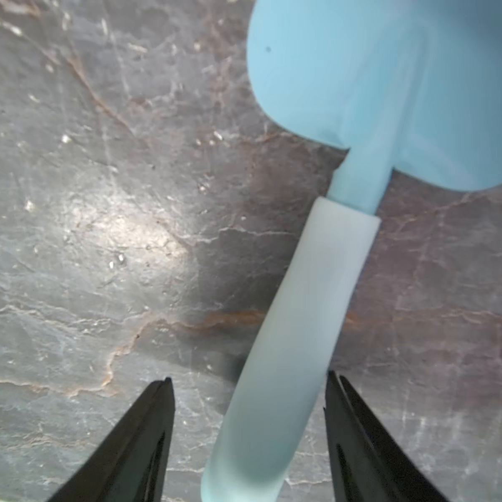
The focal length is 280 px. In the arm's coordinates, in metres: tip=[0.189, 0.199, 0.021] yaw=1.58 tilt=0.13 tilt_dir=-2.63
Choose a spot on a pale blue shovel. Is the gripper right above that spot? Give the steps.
Pale blue shovel: at (446, 88)
Spot straight below the gripper: (246, 404)
Error right in the picture ≈ 0.049 m
Error up in the picture ≈ 0.091 m
Picture right, in the arm's axes = (cos(yaw), sin(yaw)) = (cos(1.58), sin(1.58)) = (-0.009, 1.000)
Picture up, in the arm's axes = (-sin(yaw), cos(yaw)) = (-1.000, -0.009)
Move = error right × picture right + error up × picture up = 0.049 × (-0.009, 1.000) + 0.091 × (-1.000, -0.009) = (-0.091, 0.048) m
Goal = tip + move = (0.189, 0.199) + (-0.091, 0.048) = (0.098, 0.247) m
Length of the move = √((-0.091)² + 0.048²) = 0.103 m
Lined up (within 0.02 m)? 0.103 ≥ 0.02, so no
